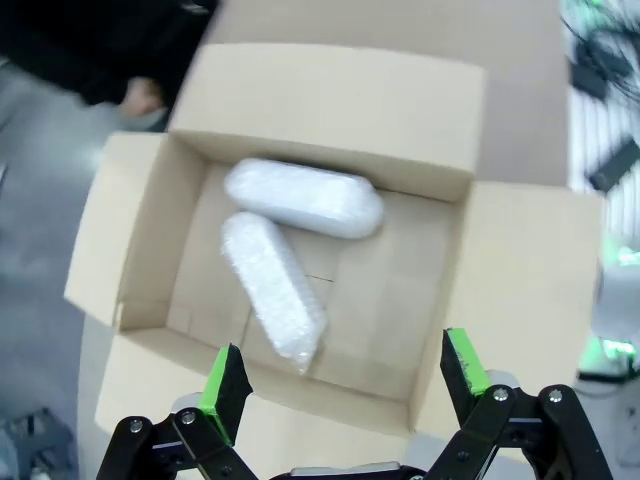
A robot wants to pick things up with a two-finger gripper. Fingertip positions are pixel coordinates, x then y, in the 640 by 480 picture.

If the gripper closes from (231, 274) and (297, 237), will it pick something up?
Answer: Yes

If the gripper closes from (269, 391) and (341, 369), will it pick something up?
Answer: No

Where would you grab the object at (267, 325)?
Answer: [[245, 299], [318, 279]]

